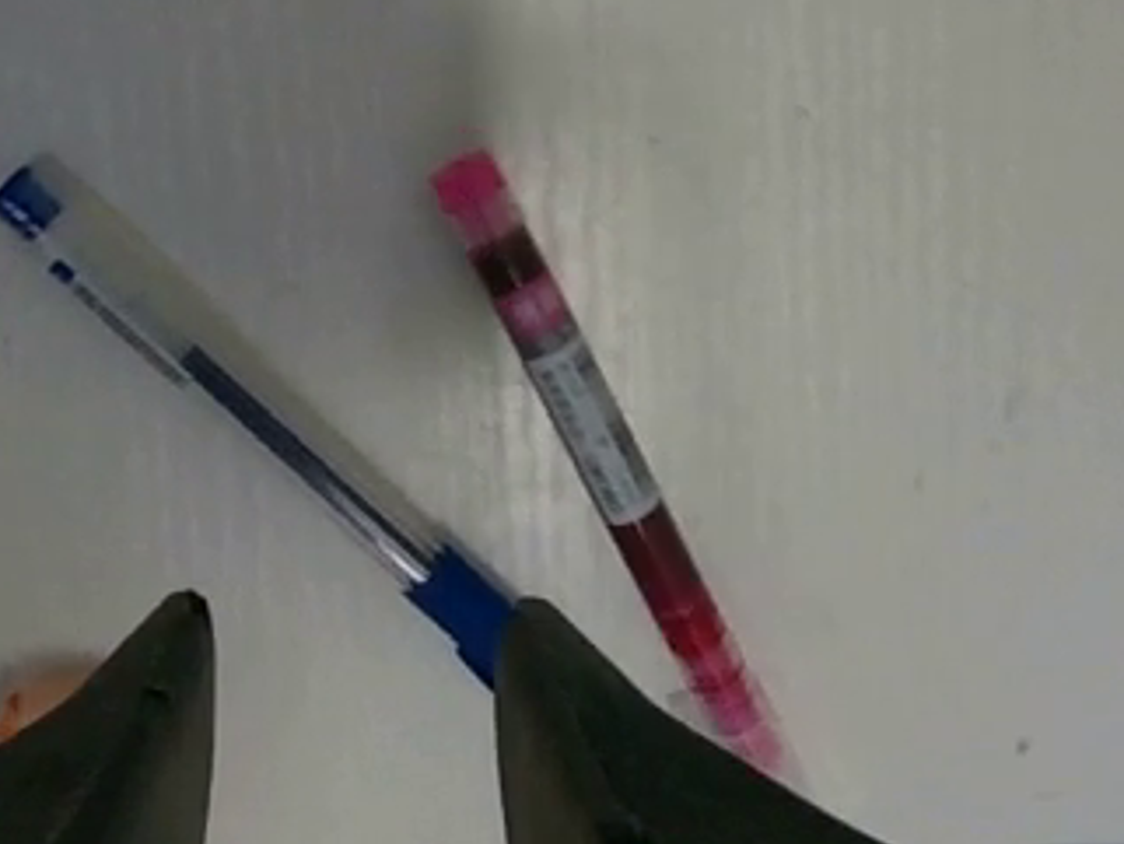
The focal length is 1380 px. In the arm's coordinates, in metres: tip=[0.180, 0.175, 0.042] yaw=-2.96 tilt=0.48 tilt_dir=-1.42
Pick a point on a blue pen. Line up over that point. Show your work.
Blue pen: at (250, 414)
Spot straight below the gripper: (349, 421)
Gap right in the picture ~ -0.015 m
Gap up in the picture ~ 0.002 m
Picture right, in the arm's axes = (cos(yaw), sin(yaw)) = (cos(-2.96), sin(-2.96)) = (-0.984, -0.181)
Picture up, in the arm's axes = (-sin(yaw), cos(yaw)) = (0.181, -0.984)
Move = gap right * picture right + gap up * picture up = -0.015 * (-0.984, -0.181) + 0.002 * (0.181, -0.984) = (0.015, 0.001) m
Target = tip + move = (0.180, 0.175) + (0.015, 0.001) = (0.195, 0.176) m
Distance to move = sqrt(0.015**2 + 0.001**2) = 0.015 m
Lined up already (within 0.02 m)? 0.015 < 0.02, so yes
